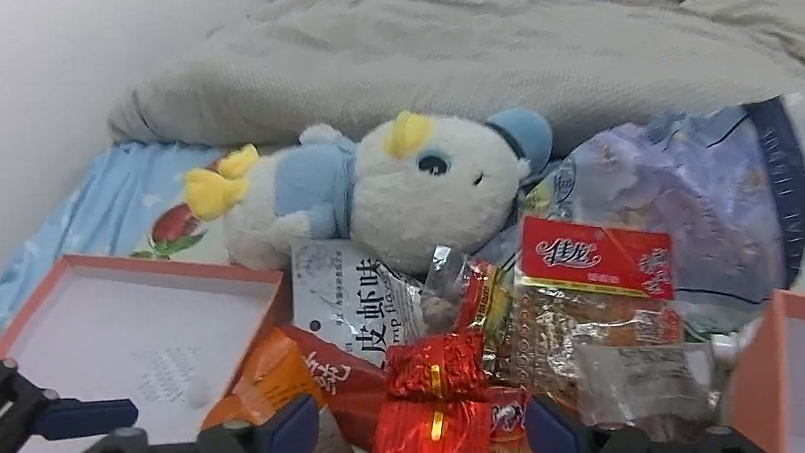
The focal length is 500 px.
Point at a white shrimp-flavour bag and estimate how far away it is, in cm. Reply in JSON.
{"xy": [347, 299], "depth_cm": 33.5}
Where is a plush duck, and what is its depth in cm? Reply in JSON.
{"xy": [387, 192], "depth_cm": 32.2}
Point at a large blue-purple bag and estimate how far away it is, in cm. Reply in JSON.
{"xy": [700, 192], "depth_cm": 26.4}
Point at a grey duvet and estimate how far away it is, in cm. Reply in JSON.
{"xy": [546, 46], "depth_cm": 46.5}
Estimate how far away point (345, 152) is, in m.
0.361
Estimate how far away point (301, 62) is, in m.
0.516
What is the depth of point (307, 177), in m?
0.349
